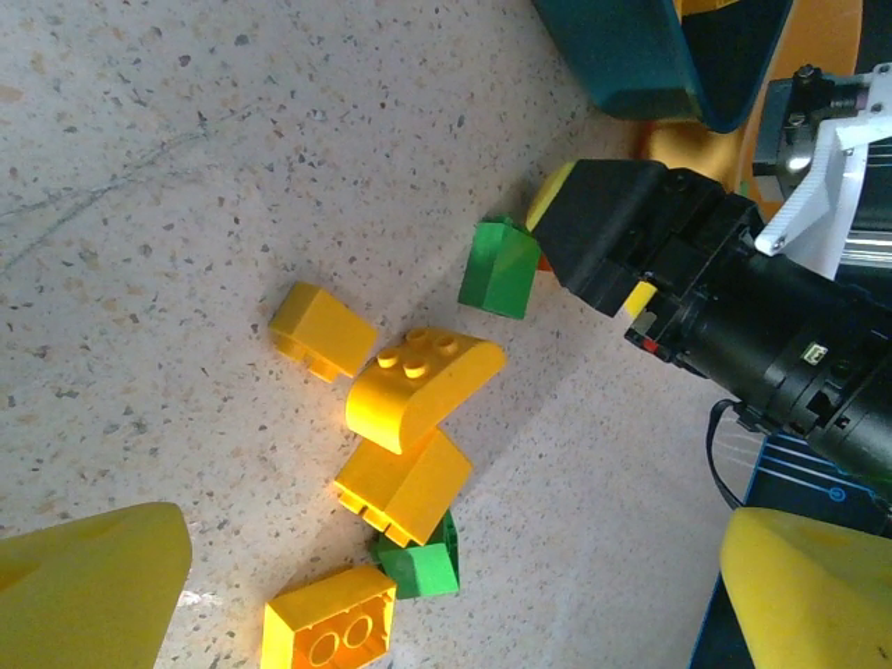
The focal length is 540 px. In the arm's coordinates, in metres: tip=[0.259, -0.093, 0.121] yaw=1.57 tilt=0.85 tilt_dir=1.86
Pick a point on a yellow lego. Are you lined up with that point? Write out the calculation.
Yellow lego: pixel (329, 623)
Spot straight below the gripper: (190, 381)
Error right in the image ≈ 0.030 m
Error up in the image ≈ -0.099 m
Image right, in the arm's axes = (cos(yaw), sin(yaw)) = (cos(1.57), sin(1.57)) = (0.001, 1.000)
Image up, in the arm's axes = (-sin(yaw), cos(yaw)) = (-1.000, 0.001)
Move = error right * image right + error up * image up = 0.030 * (0.001, 1.000) + (-0.099) * (-1.000, 0.001) = (0.099, 0.030) m
New position = tip + move = (0.259, -0.093) + (0.099, 0.030) = (0.358, -0.063) m
Length of the move = sqrt(0.099^2 + 0.030^2) = 0.103 m
Lined up (within 0.02 m)? 0.103 >= 0.02, so no
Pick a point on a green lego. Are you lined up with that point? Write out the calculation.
Green lego: pixel (503, 258)
Spot straight below the gripper: (190, 381)
Error right in the image ≈ 0.131 m
Error up in the image ≈ 0.027 m
Image right, in the arm's axes = (cos(yaw), sin(yaw)) = (cos(1.57), sin(1.57)) = (0.001, 1.000)
Image up, in the arm's axes = (-sin(yaw), cos(yaw)) = (-1.000, 0.001)
Move = error right * image right + error up * image up = 0.131 * (0.001, 1.000) + 0.027 * (-1.000, 0.001) = (-0.027, 0.131) m
New position = tip + move = (0.259, -0.093) + (-0.027, 0.131) = (0.232, 0.038) m
Length of the move = sqrt((-0.027)^2 + 0.131^2) = 0.134 m
Lined up (within 0.02 m)? 0.134 >= 0.02, so no
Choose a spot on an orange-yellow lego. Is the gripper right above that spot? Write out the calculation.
Orange-yellow lego: pixel (416, 382)
Spot straight below the gripper: (190, 381)
Error right in the image ≈ 0.068 m
Error up in the image ≈ -0.012 m
Image right, in the arm's axes = (cos(yaw), sin(yaw)) = (cos(1.57), sin(1.57)) = (0.001, 1.000)
Image up, in the arm's axes = (-sin(yaw), cos(yaw)) = (-1.000, 0.001)
Move = error right * image right + error up * image up = 0.068 * (0.001, 1.000) + (-0.012) * (-1.000, 0.001) = (0.012, 0.068) m
New position = tip + move = (0.259, -0.093) + (0.012, 0.068) = (0.271, -0.025) m
Length of the move = sqrt(0.012^2 + 0.068^2) = 0.069 m
Lined up (within 0.02 m)? 0.069 >= 0.02, so no
